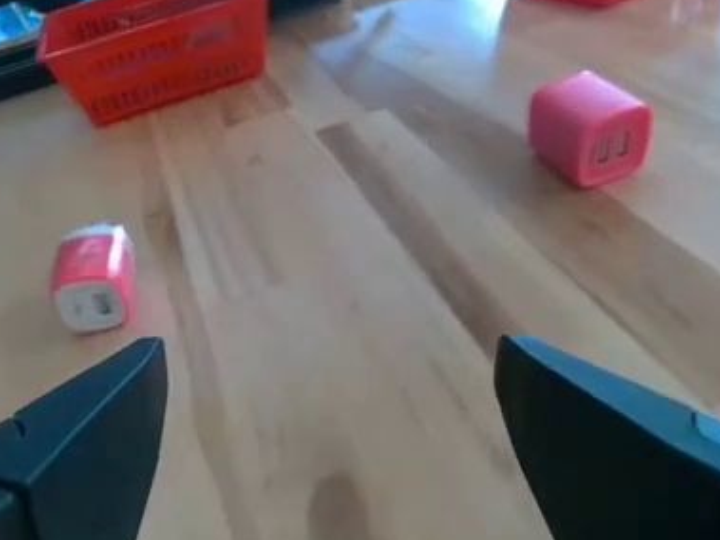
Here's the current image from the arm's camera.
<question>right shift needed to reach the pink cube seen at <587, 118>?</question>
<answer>yes</answer>
